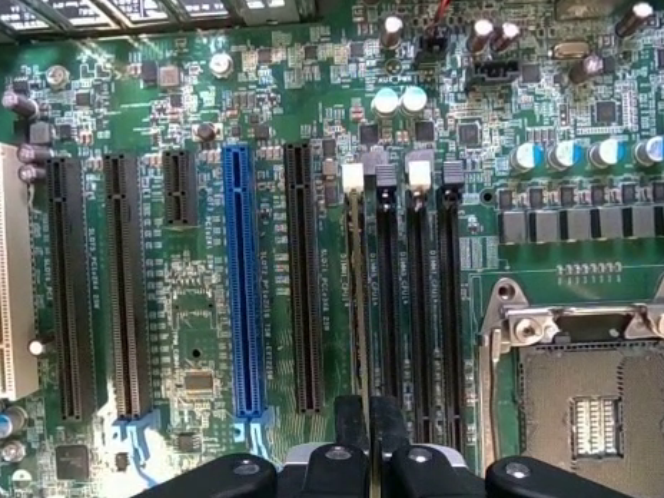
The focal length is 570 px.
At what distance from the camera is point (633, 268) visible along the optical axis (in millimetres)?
191

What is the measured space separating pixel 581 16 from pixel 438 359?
0.126 meters

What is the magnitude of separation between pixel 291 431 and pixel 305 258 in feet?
0.202

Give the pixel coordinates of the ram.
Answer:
(362, 321)

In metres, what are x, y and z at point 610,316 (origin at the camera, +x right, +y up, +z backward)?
(0.093, -0.023, -0.189)

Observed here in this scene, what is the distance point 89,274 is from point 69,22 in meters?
0.087

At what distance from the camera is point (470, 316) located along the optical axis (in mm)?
194

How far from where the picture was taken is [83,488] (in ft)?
0.656

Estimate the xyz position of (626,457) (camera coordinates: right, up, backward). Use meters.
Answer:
(0.100, -0.071, -0.190)

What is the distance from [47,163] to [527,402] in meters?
0.182

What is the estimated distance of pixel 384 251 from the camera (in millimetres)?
192

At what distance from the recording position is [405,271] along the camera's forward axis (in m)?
0.194

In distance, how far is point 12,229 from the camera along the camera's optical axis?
0.619 feet

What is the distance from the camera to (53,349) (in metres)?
0.195

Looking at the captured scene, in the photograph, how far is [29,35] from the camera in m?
0.195
